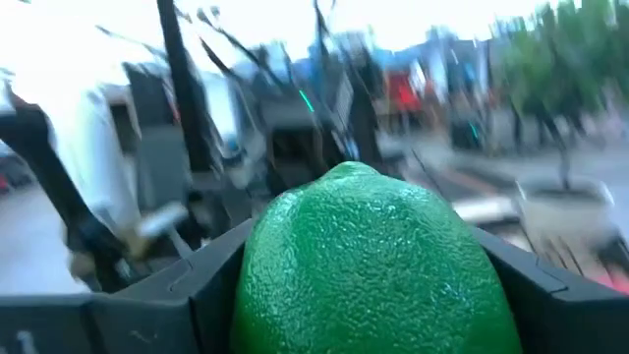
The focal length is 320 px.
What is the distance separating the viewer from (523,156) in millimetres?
4088

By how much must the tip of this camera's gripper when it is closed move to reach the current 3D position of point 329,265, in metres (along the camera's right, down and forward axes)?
(-0.008, 0.000, -0.043)

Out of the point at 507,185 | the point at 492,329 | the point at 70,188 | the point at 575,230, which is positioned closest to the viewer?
the point at 492,329

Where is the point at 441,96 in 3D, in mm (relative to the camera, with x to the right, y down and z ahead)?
(1795, -1189, 4629)

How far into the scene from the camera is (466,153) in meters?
4.521

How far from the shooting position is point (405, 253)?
0.067 metres

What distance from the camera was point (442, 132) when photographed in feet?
15.663

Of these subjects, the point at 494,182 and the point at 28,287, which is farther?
the point at 494,182

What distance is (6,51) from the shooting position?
3018 millimetres

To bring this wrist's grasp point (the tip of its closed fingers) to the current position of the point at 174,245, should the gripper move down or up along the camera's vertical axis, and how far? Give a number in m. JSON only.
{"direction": "down", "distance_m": 0.284}

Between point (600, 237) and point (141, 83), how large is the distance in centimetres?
234.2

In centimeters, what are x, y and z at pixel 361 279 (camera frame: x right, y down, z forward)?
(0.9, 2.1, 6.5)

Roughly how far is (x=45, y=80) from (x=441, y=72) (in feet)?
15.727

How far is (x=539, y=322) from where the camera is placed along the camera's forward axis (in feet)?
0.203

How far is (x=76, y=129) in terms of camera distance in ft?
11.281

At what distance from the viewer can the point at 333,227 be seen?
0.235 feet

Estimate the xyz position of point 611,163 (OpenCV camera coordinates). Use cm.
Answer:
(308.1, -15.2, 330.2)

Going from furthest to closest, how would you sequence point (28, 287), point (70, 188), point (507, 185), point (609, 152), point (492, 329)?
point (609, 152) > point (507, 185) > point (28, 287) > point (70, 188) > point (492, 329)

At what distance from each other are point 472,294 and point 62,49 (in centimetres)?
444.8

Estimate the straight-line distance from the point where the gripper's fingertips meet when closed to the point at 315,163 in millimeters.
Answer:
187

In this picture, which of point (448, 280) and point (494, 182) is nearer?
point (448, 280)

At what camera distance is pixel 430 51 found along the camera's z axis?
4463 mm

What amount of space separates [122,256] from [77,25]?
3.810 metres

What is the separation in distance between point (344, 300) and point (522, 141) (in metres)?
5.429

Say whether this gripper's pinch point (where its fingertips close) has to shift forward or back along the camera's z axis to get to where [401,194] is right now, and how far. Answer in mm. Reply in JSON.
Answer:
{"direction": "back", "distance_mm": 31}

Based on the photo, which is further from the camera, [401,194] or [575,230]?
[575,230]

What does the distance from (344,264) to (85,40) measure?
14.562ft
